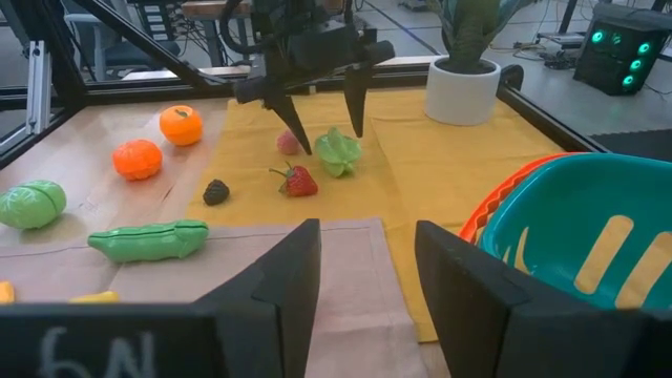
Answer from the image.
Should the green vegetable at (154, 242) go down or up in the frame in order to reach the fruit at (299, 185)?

up

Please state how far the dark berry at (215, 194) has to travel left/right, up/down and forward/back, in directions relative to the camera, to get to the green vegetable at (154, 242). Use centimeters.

left 2.6cm; down 3.8cm; back 7.2cm

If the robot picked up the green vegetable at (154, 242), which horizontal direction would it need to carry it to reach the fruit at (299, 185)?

right

